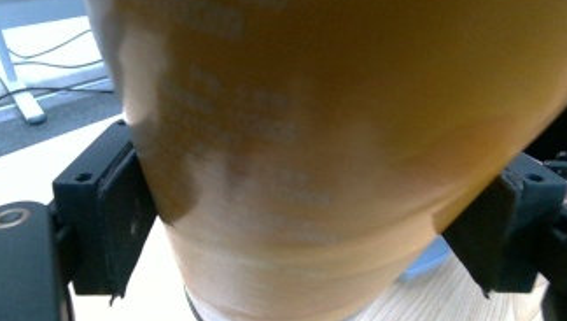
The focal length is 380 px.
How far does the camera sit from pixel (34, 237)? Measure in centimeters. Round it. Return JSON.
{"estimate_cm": 6}
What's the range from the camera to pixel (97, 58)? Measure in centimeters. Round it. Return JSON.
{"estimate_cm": 189}
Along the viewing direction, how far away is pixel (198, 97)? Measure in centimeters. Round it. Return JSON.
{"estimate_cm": 5}
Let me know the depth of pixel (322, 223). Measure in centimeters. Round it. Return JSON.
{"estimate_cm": 6}
